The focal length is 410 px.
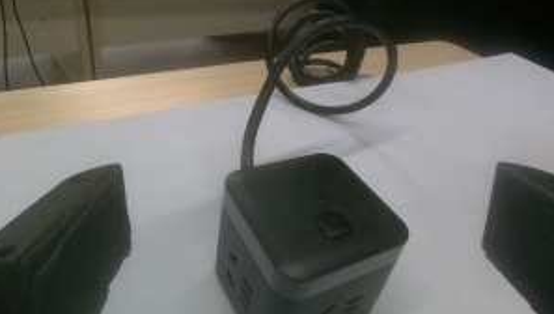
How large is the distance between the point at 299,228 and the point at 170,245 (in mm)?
86

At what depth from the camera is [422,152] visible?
0.315m

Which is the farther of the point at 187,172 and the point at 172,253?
the point at 187,172

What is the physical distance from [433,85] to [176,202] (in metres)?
0.307

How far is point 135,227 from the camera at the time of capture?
212 millimetres

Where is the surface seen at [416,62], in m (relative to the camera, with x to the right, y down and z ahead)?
(0.176, -0.119, 0.514)

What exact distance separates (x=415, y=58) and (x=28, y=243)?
1.746 ft

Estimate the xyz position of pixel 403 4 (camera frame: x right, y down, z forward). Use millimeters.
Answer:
(393, -472, 1262)

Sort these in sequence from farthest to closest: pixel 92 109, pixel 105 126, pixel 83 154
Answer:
pixel 92 109, pixel 105 126, pixel 83 154

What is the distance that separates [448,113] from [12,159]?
0.347 m

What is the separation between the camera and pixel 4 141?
0.249m

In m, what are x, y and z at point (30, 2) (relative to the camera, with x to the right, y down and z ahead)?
(-0.713, -0.445, 1.143)

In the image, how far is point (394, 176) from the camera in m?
0.284

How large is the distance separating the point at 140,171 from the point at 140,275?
7.7 cm

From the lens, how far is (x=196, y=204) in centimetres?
23.2

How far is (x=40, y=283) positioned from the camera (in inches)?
2.34

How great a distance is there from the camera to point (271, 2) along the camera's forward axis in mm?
1576

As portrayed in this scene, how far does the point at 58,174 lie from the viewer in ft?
0.765

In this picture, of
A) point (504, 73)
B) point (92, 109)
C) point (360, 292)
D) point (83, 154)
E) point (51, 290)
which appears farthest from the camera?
point (504, 73)

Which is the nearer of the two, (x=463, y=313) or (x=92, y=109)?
(x=463, y=313)

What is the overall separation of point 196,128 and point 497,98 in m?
0.315

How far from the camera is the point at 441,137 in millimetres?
337
